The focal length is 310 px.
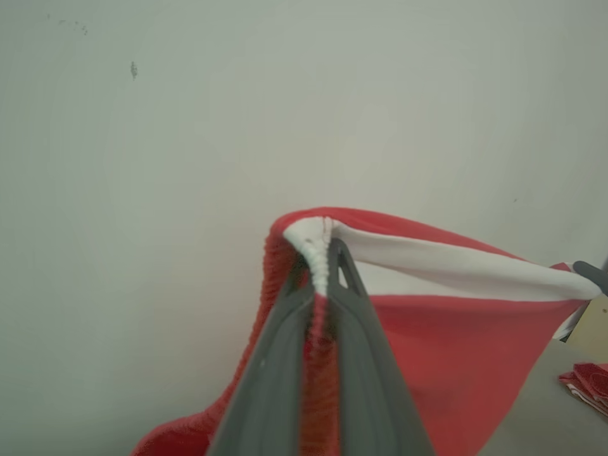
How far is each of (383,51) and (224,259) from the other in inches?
9.80

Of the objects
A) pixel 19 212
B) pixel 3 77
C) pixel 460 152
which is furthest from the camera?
pixel 460 152

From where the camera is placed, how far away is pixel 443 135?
37.6cm

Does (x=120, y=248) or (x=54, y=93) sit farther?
(x=120, y=248)

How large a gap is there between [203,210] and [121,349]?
5.75 inches

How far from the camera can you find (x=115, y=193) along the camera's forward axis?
0.762 feet

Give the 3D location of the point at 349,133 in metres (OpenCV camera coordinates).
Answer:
(0.046, -0.095, 0.311)

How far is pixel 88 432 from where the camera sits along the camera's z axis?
0.931 feet

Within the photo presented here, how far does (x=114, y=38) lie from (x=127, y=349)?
9.69 inches

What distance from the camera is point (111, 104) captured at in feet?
0.701

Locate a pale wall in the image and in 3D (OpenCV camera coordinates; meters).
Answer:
(164, 158), at (-0.106, -0.053, 0.240)

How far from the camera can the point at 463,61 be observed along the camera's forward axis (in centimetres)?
35.0

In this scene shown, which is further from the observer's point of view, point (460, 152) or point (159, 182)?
point (460, 152)

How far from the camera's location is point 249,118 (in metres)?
0.260

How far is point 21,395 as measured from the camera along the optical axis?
24.4cm

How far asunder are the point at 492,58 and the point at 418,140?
0.157 metres

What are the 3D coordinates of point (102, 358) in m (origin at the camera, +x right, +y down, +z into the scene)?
(-0.177, 0.115, 0.268)

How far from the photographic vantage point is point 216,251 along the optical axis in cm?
28.6
